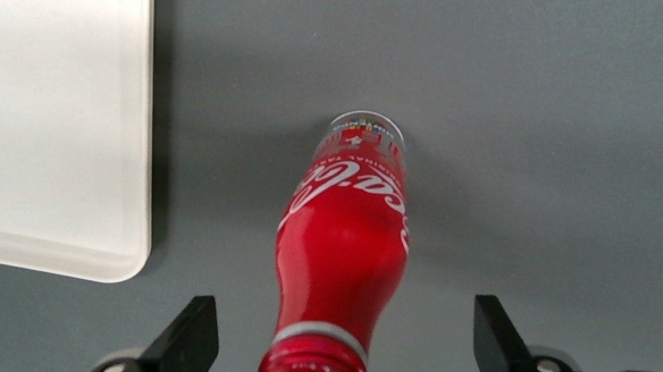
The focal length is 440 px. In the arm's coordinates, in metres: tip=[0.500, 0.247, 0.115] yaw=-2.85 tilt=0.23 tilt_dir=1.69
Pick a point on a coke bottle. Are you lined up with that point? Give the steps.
Coke bottle: at (342, 250)
Spot straight below the gripper: (361, 166)
Offset right in the image: about 0.001 m
Offset up in the image: about 0.026 m (as if seen from straight overhead; perspective puts the point's pixel below the landing spot)
Image right, in the arm's axes = (cos(yaw), sin(yaw)) = (cos(-2.85), sin(-2.85)) = (-0.958, -0.287)
Image up, in the arm's axes = (-sin(yaw), cos(yaw)) = (0.287, -0.958)
Move = offset right * image right + offset up * image up = 0.001 * (-0.958, -0.287) + 0.026 * (0.287, -0.958) = (0.007, -0.025) m
Goal = tip + move = (0.500, 0.247) + (0.007, -0.025) = (0.507, 0.222) m
Distance to move = sqrt(0.007^2 + (-0.025)^2) = 0.026 m
Lined up (within 0.02 m)? 0.026 >= 0.02, so no
